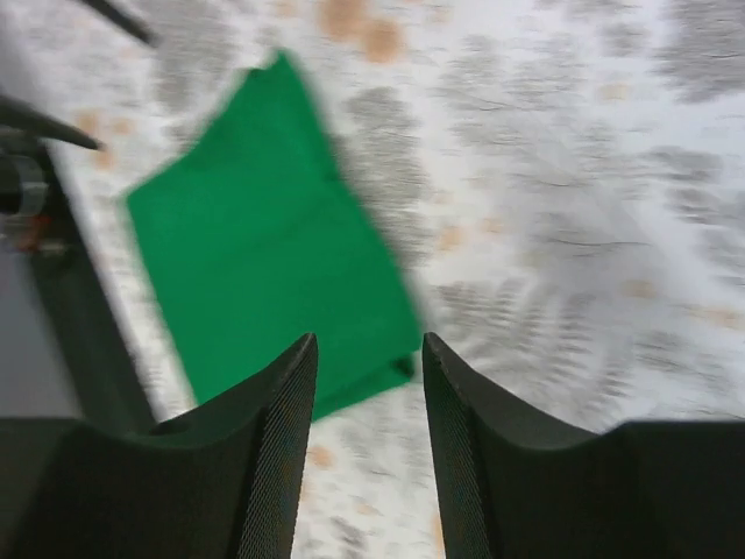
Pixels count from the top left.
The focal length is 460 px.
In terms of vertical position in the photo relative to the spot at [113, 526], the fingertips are further up.
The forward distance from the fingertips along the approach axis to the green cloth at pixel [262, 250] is 15cm.
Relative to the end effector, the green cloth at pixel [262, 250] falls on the left.
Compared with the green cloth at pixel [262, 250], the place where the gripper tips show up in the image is lower.
